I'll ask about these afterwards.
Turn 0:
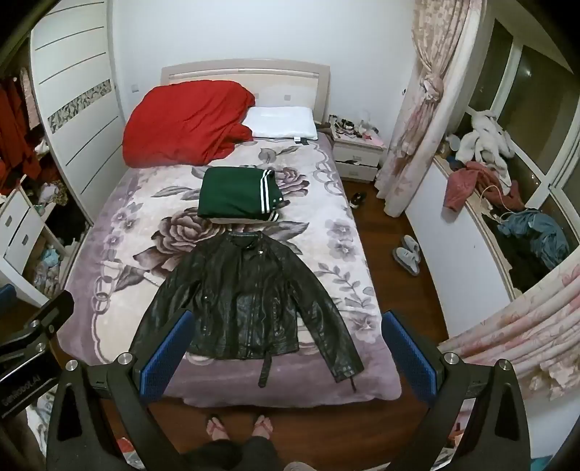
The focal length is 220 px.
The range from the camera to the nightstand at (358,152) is 7 feet.
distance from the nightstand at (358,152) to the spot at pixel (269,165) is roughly 3 feet
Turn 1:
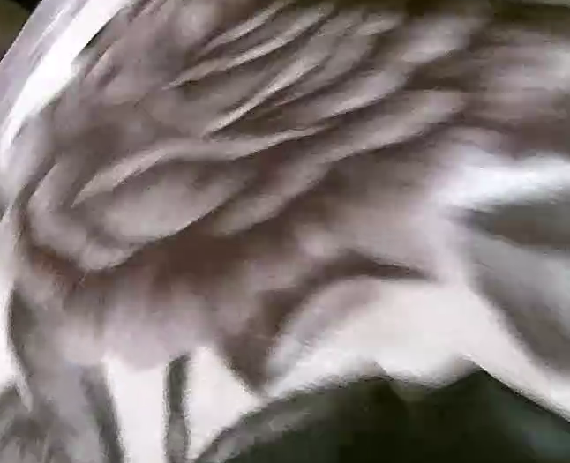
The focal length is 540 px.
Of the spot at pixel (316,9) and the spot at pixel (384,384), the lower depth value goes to the spot at pixel (384,384).
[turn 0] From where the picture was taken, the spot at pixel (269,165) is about 5 feet away.
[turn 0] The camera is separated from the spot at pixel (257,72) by 5 feet.
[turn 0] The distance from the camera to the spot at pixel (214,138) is 5 feet.
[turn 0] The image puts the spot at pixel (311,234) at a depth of 4 feet.
